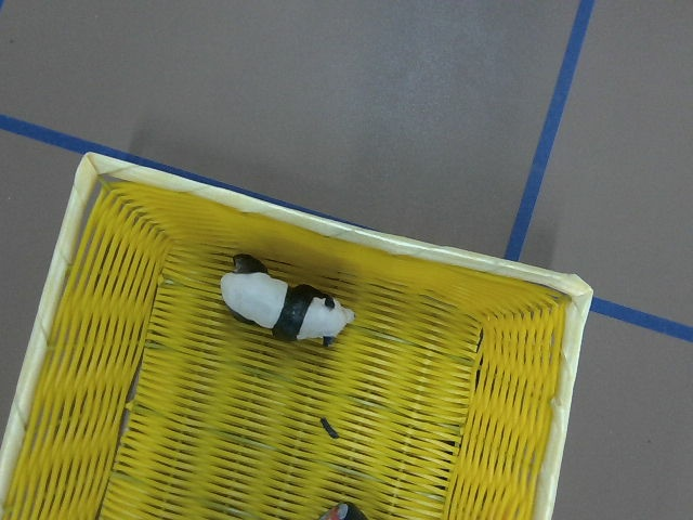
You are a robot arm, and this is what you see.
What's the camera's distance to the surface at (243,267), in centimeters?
30.4 cm.

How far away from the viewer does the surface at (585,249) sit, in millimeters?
339 mm.

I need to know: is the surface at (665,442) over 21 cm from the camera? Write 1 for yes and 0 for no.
1

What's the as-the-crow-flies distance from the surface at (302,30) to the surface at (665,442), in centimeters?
37.4 cm.

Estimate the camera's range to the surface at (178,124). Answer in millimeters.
345 mm.

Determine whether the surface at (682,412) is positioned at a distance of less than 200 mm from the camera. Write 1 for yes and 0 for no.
0

